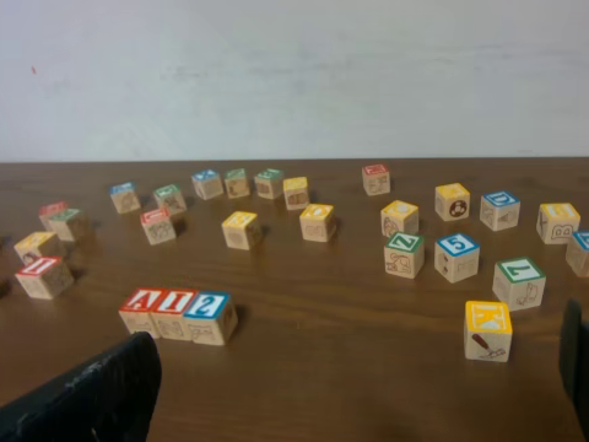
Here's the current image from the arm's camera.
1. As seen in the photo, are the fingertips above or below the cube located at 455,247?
Below.
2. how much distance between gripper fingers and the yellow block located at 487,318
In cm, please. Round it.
22 centimetres.
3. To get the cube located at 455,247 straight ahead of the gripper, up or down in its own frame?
Down.
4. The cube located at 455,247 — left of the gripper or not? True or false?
False.
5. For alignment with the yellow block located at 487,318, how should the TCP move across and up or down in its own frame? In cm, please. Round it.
Right 10 centimetres and down 11 centimetres.
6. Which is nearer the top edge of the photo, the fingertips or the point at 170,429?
The fingertips.
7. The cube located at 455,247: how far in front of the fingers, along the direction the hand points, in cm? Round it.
25 centimetres.
